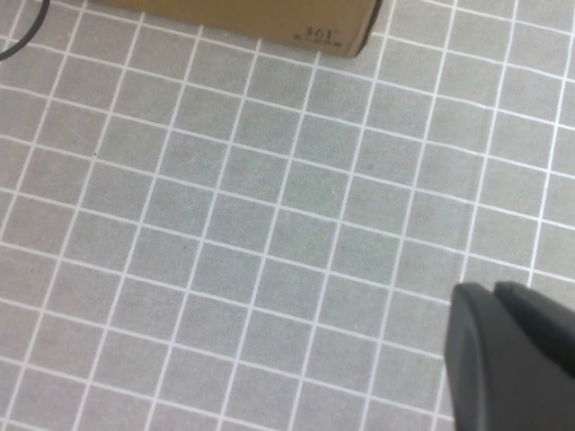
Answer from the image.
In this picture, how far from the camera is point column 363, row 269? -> 401 mm
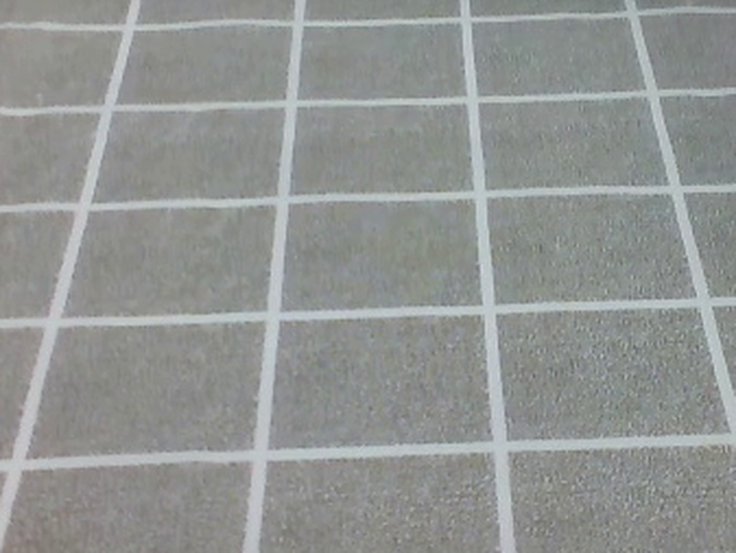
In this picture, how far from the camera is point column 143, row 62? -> 372 mm
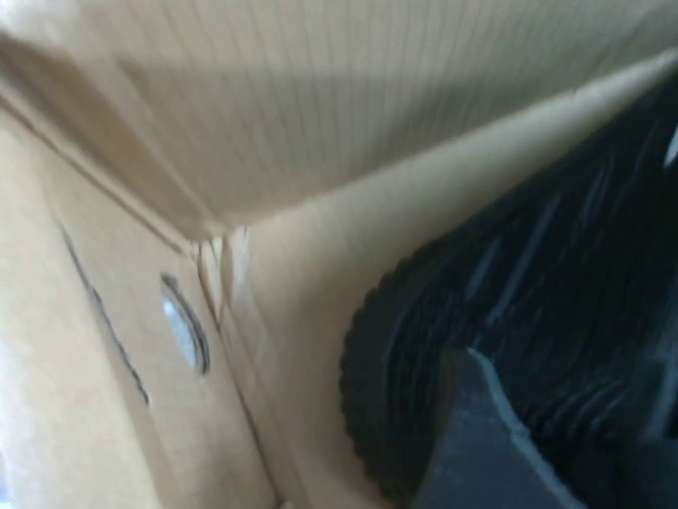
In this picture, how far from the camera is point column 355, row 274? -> 203 mm
